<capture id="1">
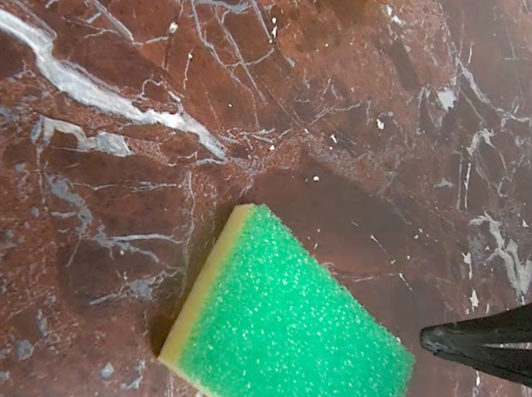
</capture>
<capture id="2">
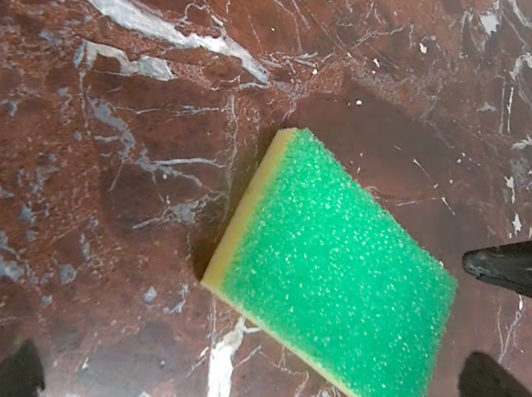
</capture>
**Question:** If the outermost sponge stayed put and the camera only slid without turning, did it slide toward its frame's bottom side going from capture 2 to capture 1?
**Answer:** no

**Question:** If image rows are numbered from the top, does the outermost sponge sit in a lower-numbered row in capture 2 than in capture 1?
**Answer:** yes

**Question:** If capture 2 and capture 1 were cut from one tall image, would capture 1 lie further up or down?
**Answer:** up

